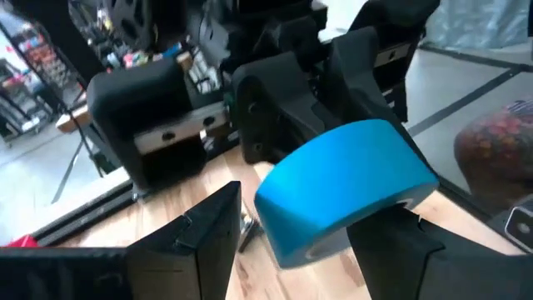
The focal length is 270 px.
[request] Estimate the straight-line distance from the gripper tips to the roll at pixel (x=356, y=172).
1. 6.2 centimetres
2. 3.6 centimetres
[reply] 2
